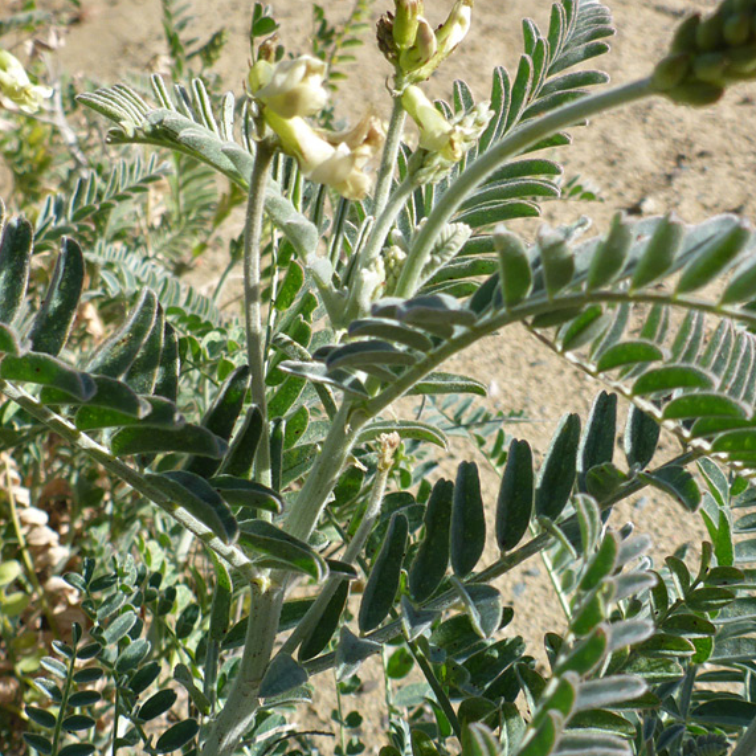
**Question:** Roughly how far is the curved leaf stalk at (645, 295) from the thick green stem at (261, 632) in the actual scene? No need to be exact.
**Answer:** Straight line: 0.09m.

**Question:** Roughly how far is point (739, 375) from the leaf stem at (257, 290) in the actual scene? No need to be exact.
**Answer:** Straight line: 0.07m.

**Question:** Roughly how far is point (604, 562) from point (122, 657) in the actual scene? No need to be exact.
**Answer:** Straight line: 0.11m.

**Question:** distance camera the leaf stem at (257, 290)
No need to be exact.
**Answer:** About 0.19m.

